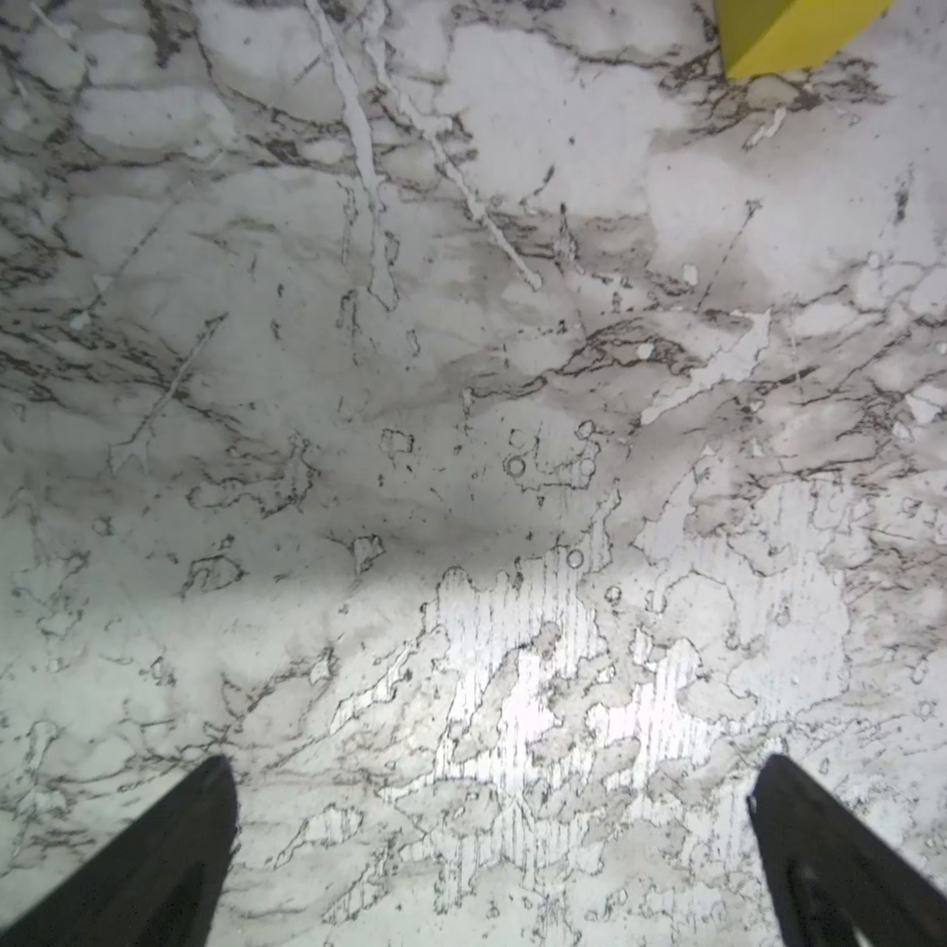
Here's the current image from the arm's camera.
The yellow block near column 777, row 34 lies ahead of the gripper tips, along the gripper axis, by 10cm.
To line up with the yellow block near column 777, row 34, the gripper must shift right.
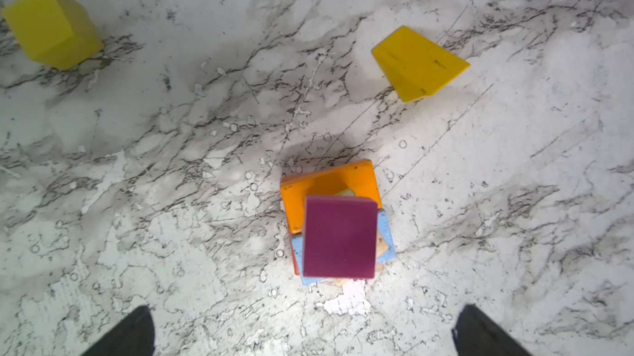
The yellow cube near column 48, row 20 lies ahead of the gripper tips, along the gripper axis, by 12cm.
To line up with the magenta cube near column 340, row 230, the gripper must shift right.
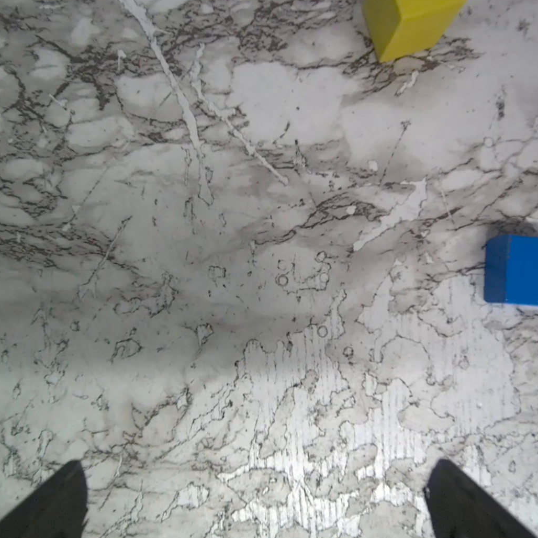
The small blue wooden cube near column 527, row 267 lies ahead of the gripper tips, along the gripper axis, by 8cm.
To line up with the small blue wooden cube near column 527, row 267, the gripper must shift right.
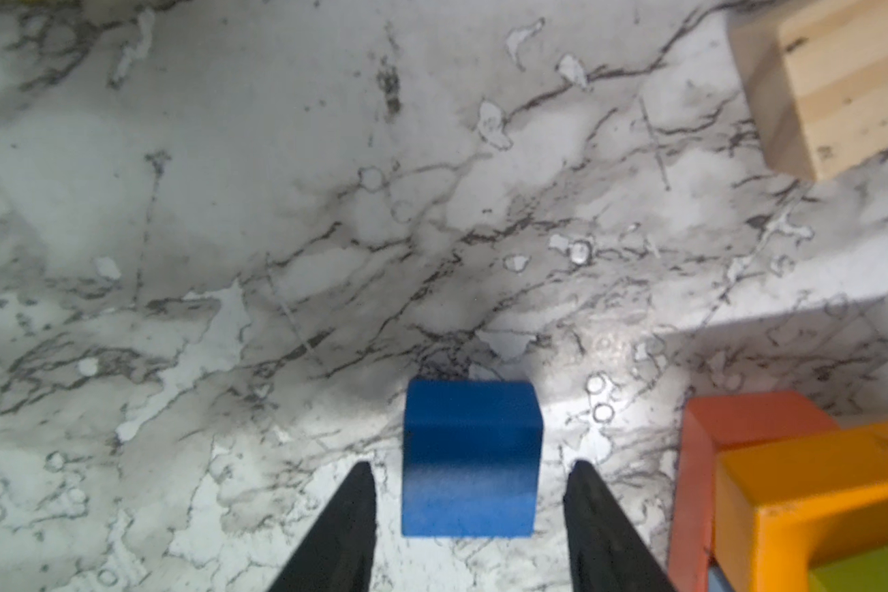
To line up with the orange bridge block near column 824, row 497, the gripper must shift right.
